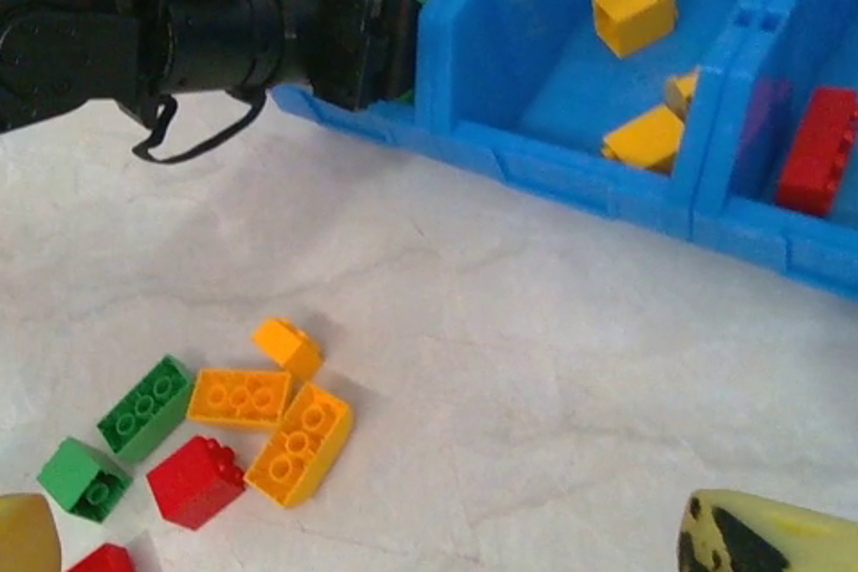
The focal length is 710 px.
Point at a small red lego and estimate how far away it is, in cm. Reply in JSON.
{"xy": [197, 480], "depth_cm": 38.7}
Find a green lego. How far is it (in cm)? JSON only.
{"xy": [154, 408], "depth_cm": 43.9}
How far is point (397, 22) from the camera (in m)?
0.39
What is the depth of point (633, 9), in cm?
43.6
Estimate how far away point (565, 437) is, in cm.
35.6
